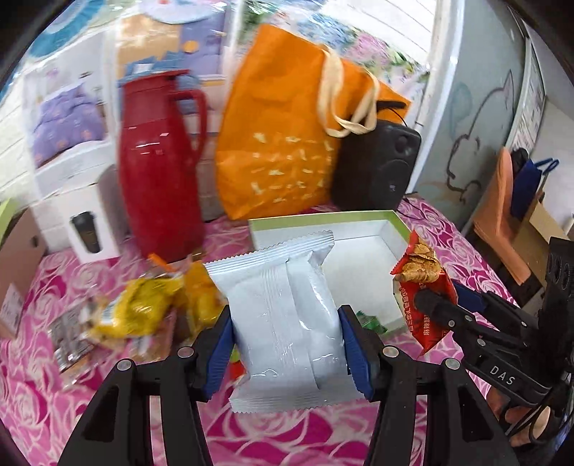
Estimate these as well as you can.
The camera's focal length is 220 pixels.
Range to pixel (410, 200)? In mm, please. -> around 597 mm
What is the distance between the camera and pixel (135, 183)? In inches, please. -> around 9.6 in
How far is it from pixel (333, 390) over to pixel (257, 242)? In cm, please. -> around 27.7 cm
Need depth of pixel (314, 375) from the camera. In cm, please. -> around 9.7 cm
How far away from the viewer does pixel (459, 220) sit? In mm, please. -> around 975 mm
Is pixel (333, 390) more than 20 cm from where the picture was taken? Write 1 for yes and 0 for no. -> 0
